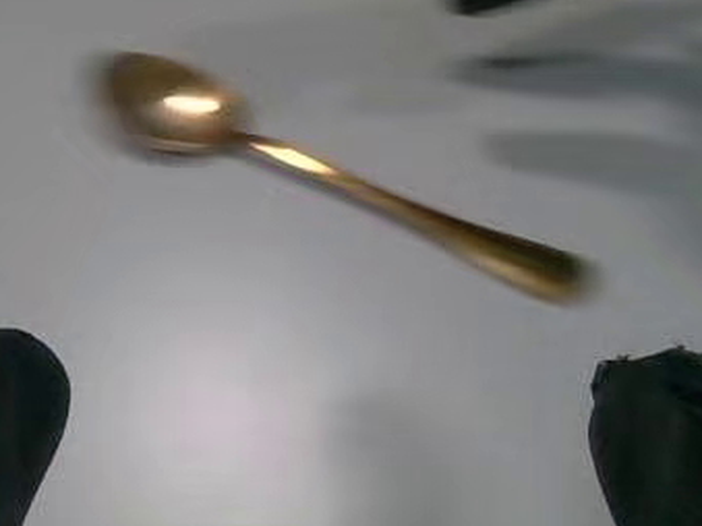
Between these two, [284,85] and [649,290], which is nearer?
[649,290]

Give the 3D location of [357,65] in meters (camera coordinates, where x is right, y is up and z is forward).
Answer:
(0.002, 0.071, 0.316)

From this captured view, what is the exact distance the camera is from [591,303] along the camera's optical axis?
24.6 centimetres

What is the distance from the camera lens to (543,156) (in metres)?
0.282

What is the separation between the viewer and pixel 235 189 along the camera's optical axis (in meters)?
0.283

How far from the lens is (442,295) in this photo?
0.826ft

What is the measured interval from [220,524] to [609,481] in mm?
133

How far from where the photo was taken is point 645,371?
0.096 meters

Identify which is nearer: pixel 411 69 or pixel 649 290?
pixel 649 290

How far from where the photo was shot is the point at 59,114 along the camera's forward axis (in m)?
0.313

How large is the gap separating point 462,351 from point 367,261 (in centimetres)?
4.2

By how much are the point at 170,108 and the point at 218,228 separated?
5.3 cm

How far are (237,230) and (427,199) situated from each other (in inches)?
2.40

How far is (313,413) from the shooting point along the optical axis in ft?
0.755

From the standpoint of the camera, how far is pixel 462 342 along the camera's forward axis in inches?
9.48

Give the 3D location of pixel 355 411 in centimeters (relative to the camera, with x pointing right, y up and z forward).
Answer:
(0.1, -4.0, 23.0)

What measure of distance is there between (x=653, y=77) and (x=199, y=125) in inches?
6.01

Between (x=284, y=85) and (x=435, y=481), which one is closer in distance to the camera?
(x=435, y=481)

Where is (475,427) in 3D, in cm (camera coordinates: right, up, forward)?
(3.2, -4.3, 22.4)

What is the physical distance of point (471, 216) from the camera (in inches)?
10.61

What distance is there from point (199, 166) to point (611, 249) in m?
0.135
